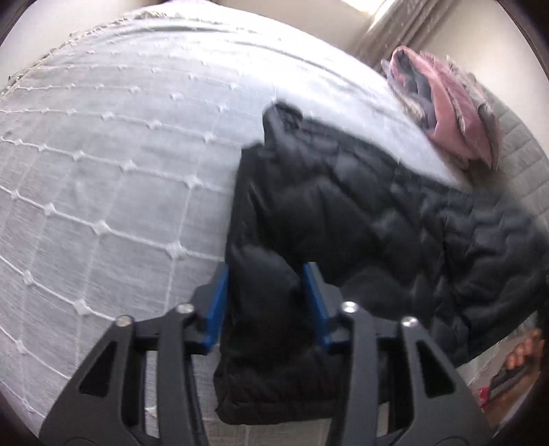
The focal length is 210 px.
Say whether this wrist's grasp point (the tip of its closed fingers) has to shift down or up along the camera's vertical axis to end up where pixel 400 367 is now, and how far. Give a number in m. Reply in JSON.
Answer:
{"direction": "down", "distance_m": 0.018}

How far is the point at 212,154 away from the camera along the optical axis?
22.7 cm

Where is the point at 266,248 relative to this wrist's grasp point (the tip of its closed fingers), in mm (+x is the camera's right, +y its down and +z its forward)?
(0, -12, 26)

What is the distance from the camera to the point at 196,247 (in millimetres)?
175

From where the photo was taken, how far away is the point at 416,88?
0.79m

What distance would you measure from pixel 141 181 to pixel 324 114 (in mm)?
351

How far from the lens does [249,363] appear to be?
0.11 m

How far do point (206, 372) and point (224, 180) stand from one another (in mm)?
182

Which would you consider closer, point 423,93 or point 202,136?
point 202,136

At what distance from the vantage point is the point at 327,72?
22.35 inches

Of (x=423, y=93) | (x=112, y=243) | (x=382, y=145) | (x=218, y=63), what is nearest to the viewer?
(x=112, y=243)

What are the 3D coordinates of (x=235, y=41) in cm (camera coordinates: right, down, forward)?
(-9.3, -50.4, 44.7)

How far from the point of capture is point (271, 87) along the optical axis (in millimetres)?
357

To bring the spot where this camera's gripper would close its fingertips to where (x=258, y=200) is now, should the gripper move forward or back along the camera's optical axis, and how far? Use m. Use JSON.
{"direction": "forward", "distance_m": 0.045}

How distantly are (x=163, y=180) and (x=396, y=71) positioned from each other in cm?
140.1

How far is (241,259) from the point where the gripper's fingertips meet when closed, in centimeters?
2.2

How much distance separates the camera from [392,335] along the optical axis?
0.06 metres

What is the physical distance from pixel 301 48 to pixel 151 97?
0.69 m

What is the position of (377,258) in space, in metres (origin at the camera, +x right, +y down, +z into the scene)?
(0.108, 0.040, 0.187)

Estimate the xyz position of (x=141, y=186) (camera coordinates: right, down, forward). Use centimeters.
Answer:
(-12.1, -3.0, 17.8)

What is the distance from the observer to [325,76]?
0.53m

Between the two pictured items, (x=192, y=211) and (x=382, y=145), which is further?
(x=382, y=145)

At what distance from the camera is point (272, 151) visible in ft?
0.69

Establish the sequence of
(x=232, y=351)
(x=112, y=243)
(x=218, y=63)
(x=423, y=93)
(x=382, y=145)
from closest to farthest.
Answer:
(x=232, y=351) → (x=112, y=243) → (x=218, y=63) → (x=382, y=145) → (x=423, y=93)

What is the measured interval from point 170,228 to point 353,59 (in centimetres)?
150.3

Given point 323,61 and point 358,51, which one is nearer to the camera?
point 323,61

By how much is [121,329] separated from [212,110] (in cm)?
28.1
